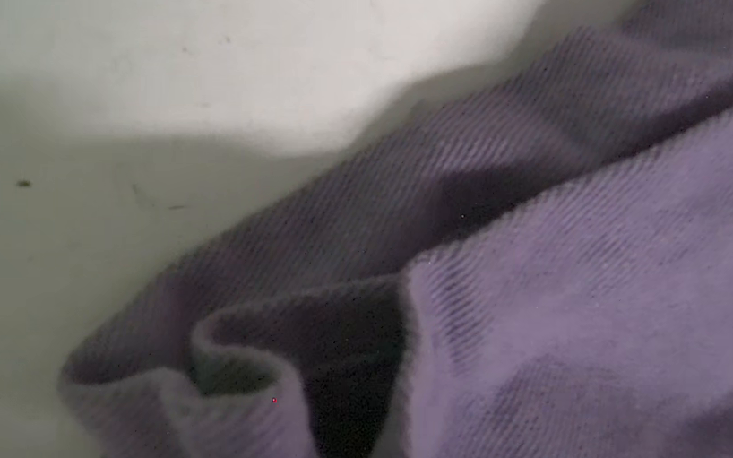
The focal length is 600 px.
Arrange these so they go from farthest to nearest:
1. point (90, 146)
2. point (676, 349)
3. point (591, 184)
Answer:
point (676, 349) → point (591, 184) → point (90, 146)

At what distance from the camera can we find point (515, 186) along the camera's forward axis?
111mm

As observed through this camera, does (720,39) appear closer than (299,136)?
No

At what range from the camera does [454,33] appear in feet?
0.382

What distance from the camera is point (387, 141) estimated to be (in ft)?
0.355

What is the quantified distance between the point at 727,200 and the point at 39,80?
12.2cm

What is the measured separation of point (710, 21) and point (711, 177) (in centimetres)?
3.1

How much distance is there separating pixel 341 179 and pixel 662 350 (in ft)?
0.238

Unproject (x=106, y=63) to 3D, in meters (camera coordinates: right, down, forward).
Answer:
(-0.039, -0.023, 0.085)

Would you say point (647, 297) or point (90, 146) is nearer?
point (90, 146)

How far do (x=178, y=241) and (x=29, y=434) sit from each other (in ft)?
0.121

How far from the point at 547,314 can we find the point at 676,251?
0.029 metres

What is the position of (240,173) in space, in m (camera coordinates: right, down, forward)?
(-0.022, -0.009, 0.099)

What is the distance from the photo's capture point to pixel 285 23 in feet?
0.325

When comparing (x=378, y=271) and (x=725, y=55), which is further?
(x=725, y=55)

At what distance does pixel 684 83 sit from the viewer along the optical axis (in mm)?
121

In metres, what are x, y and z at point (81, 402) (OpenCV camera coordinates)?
(-0.043, 0.024, 0.083)

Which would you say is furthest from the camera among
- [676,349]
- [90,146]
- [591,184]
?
[676,349]

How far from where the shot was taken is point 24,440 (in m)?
0.087

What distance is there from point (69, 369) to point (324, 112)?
0.188 feet

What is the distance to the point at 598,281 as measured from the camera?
4.47 inches

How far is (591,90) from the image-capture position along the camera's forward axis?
11.8cm

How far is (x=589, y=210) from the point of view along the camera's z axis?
0.358 ft
